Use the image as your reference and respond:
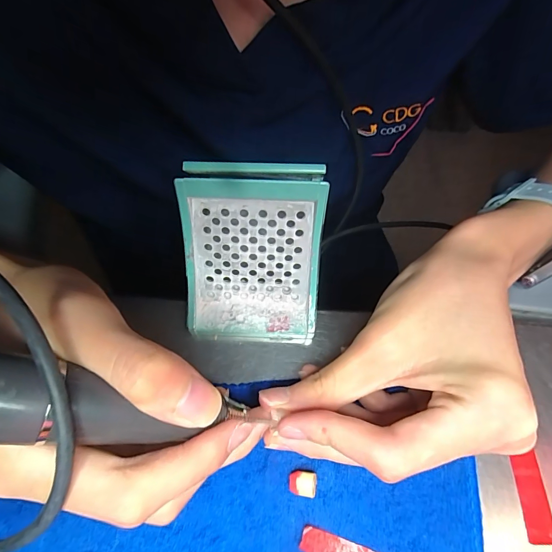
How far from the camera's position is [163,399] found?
0.116m

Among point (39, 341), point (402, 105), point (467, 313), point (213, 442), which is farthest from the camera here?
point (402, 105)

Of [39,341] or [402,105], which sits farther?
[402,105]

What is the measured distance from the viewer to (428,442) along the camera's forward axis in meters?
0.129

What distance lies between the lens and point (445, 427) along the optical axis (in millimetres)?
130

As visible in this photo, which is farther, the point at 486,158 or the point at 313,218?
the point at 486,158

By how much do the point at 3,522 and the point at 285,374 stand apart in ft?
0.514

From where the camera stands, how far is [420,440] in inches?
5.06

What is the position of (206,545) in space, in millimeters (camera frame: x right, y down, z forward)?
(-33, 129, 170)

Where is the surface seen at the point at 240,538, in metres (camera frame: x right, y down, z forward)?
(-0.017, 0.127, 0.171)

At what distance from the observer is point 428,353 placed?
0.507 feet

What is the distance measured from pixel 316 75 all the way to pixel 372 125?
0.218 ft

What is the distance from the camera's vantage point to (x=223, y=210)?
0.189 m

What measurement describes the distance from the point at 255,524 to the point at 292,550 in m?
0.021

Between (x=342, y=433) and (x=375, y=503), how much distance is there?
0.236 feet

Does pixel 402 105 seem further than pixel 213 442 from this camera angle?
Yes

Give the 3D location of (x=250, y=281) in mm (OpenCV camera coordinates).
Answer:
(-15, 3, 208)

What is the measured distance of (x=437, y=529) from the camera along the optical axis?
17.6 cm

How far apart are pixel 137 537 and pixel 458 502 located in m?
0.159

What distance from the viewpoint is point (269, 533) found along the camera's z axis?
0.566 ft

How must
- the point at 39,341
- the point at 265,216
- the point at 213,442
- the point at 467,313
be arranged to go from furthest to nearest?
the point at 265,216 > the point at 467,313 > the point at 213,442 > the point at 39,341

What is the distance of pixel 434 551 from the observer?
17.2 centimetres

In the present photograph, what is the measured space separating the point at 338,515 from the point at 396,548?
30mm
